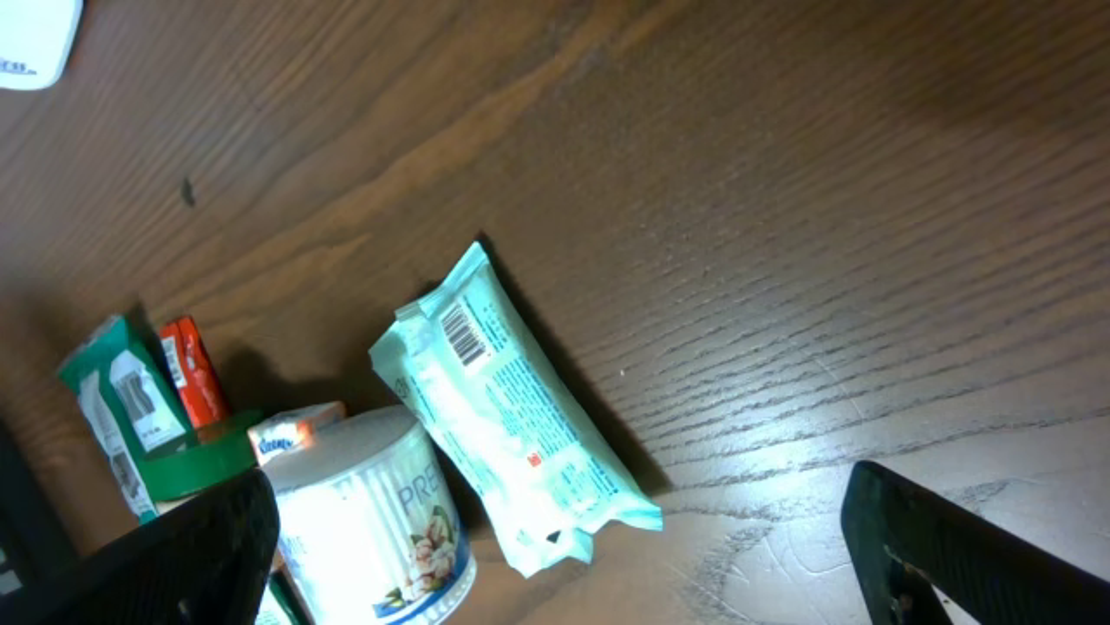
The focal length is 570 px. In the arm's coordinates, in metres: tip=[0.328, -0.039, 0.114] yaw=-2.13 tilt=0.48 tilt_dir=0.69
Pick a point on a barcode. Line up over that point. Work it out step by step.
Barcode: pixel (463, 339)
Spot straight below the gripper: (704, 320)
Error right in the picture ≈ -0.093 m
Error up in the picture ≈ -0.017 m
Picture right, in the arm's axes = (cos(yaw), sin(yaw)) = (cos(-2.13), sin(-2.13)) = (-0.531, -0.848)
Picture up, in the arm's axes = (-sin(yaw), cos(yaw)) = (0.848, -0.531)
Move = error right * picture right + error up * picture up = -0.093 * (-0.531, -0.848) + (-0.017) * (0.848, -0.531) = (0.035, 0.088) m
Goal = tip + move = (0.328, -0.039) + (0.035, 0.088) = (0.363, 0.049) m
Length of the move = sqrt(0.035^2 + 0.088^2) = 0.095 m
Lined up already (within 0.02 m)? 0.095 >= 0.02, so no
